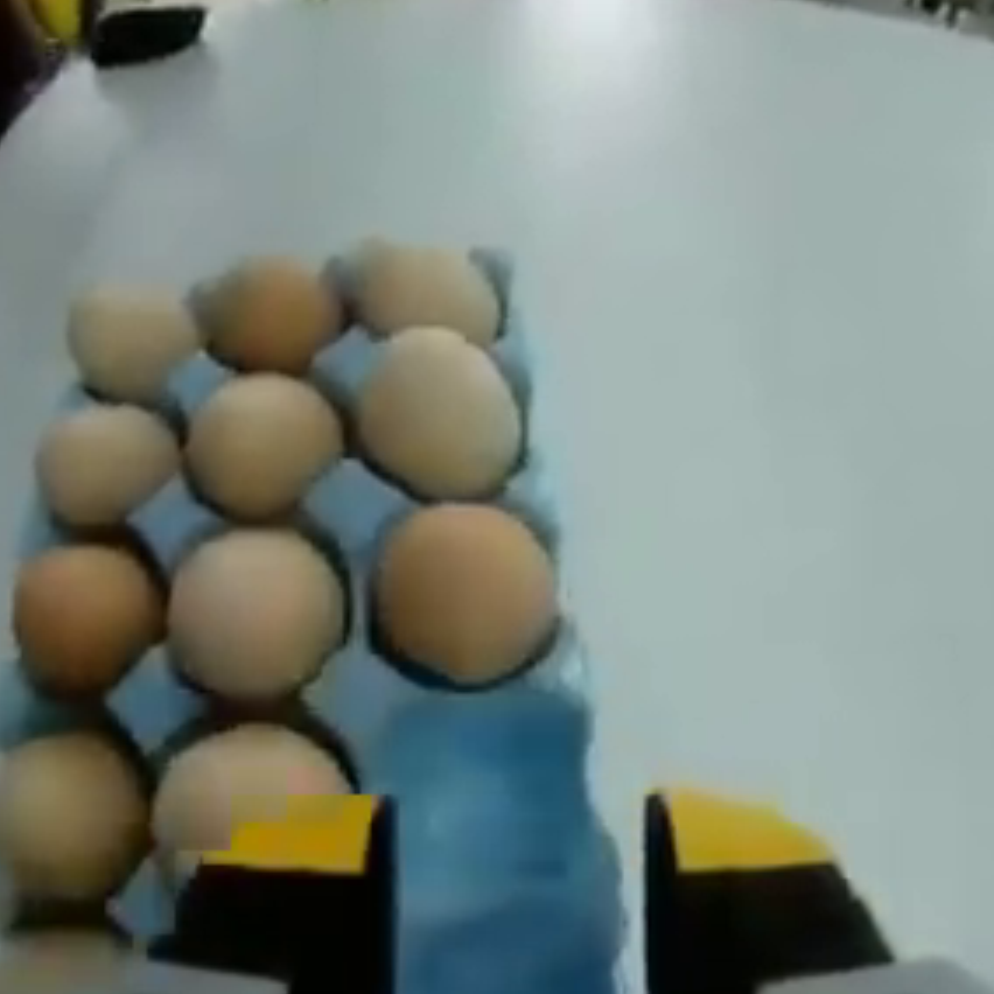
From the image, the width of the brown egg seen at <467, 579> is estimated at 3.7 centimeters.
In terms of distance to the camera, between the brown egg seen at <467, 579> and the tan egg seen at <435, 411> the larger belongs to the tan egg.
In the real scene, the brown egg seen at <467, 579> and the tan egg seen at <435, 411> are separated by 4.6 centimeters, point to point.
